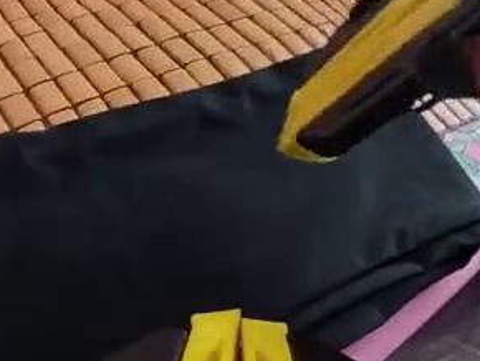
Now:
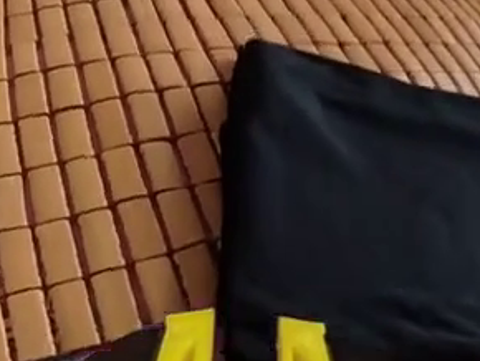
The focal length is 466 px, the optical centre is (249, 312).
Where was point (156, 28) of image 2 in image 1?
out of view
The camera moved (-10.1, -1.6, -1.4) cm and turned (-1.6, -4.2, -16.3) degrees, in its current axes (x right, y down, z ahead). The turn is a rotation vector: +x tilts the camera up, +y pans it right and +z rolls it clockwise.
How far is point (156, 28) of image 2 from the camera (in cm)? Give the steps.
In image 1: out of view, so can't triangulate
Estimated depth ≈ 38.5 cm
